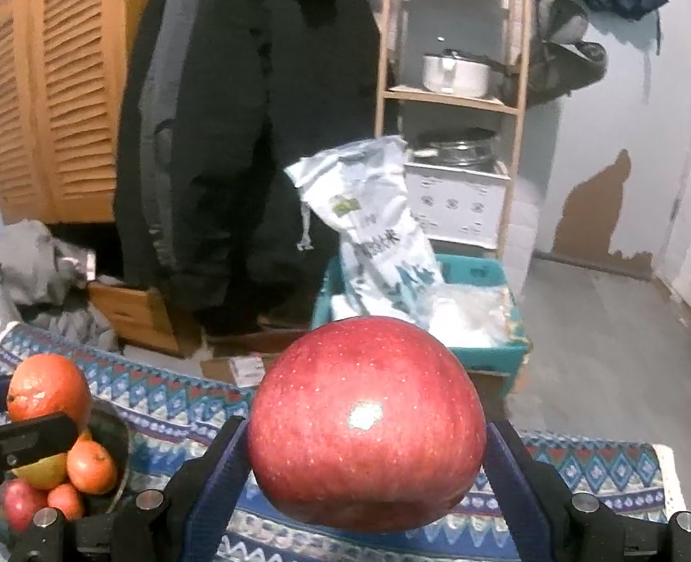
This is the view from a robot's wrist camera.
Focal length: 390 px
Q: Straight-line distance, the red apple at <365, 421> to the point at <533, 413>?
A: 96.9 cm
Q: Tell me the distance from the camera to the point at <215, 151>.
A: 59.7 cm
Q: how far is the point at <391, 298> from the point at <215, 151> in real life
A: 39.0 cm
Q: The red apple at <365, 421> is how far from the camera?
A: 9.0 cm
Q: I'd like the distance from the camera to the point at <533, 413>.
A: 87.6 cm
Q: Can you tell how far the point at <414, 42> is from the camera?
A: 89.9 cm
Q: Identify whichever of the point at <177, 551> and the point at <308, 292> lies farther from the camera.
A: The point at <308, 292>
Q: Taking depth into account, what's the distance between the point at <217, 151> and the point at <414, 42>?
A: 65.6 cm
